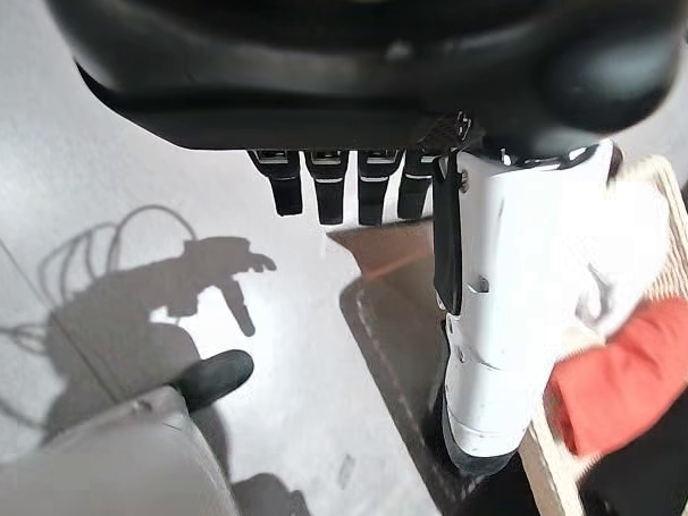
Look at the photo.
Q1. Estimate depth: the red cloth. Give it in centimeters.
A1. around 39.1 centimetres

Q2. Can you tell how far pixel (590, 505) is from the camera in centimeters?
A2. around 39.9 centimetres

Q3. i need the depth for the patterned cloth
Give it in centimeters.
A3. patterned cloth not found

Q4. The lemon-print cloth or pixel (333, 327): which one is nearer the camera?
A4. can't see any lemon-print cloth

